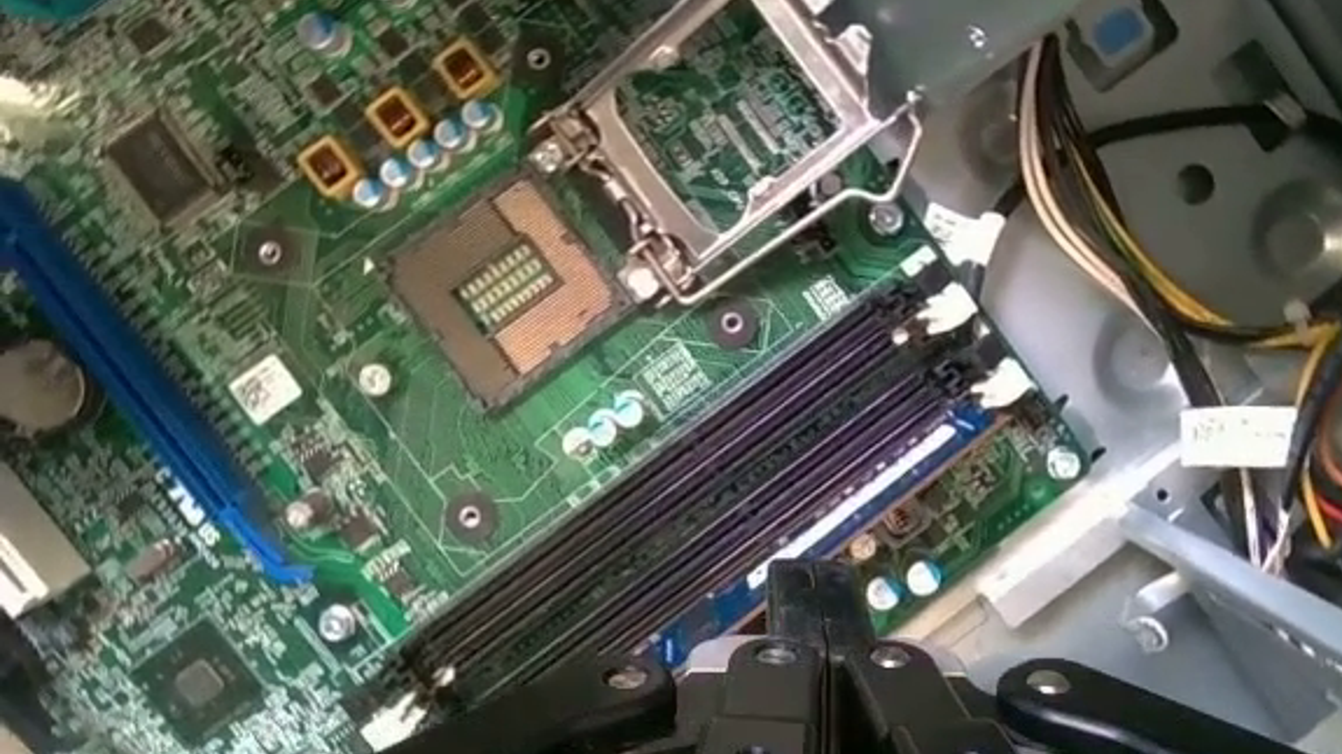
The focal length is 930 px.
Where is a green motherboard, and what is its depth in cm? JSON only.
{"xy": [211, 129], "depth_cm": 20.6}
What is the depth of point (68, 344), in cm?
20.0
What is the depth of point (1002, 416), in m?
0.20
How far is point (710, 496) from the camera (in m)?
0.21
